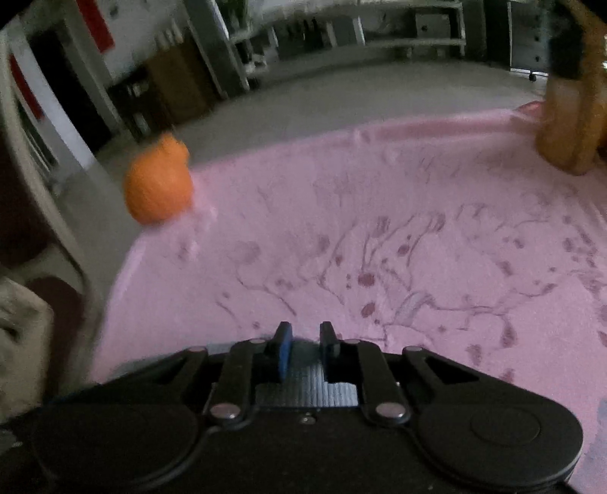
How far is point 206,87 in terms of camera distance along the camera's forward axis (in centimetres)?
164.5

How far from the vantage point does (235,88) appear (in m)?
1.739

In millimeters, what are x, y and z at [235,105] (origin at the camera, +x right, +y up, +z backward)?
(-509, 1083, -1689)

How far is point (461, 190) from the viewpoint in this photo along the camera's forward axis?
0.809 ft

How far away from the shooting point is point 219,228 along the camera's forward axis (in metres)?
0.303

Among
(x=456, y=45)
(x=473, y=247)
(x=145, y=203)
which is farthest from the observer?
(x=456, y=45)

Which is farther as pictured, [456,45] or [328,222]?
[456,45]

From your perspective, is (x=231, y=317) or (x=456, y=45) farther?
(x=456, y=45)

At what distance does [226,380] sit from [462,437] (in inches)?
2.31

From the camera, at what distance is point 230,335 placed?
0.219 m

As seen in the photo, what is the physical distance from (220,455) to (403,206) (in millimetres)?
253

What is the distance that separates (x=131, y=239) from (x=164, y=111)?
119.6 cm

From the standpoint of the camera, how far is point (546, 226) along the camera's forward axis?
0.638 ft

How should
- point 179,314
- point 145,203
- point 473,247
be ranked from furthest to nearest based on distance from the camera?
1. point 145,203
2. point 179,314
3. point 473,247

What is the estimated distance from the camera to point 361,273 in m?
0.221

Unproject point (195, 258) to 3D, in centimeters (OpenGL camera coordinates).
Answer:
(-12.1, 0.5, -28.5)

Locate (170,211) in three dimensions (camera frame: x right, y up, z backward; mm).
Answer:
(-175, 64, -322)

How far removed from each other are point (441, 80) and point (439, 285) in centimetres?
166.1

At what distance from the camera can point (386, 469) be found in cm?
3.8

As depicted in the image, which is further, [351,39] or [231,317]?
[351,39]

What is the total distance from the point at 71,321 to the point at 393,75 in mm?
1892

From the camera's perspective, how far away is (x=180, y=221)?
1.095 ft

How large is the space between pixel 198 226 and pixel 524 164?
39.9 cm
